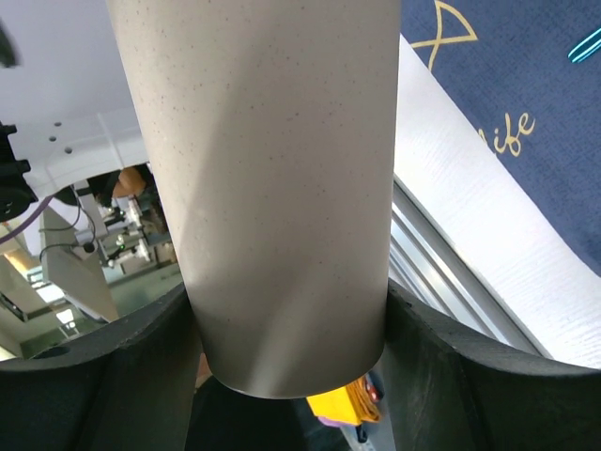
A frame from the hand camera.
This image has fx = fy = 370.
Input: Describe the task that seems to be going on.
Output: The gripper seems to be holding and moving a smooth, light grey, cup-like object beside a table.
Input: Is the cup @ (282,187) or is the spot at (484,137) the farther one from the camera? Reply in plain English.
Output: Seen from the camera, of the cup @ (282,187) and the spot at (484,137) the further one is the spot at (484,137).
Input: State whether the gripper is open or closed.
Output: Closed around an object
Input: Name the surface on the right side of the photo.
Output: A white table with a dark blue mat
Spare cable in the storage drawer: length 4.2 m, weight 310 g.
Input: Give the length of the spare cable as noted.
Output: The spare cable is noted as 4.2 m long.
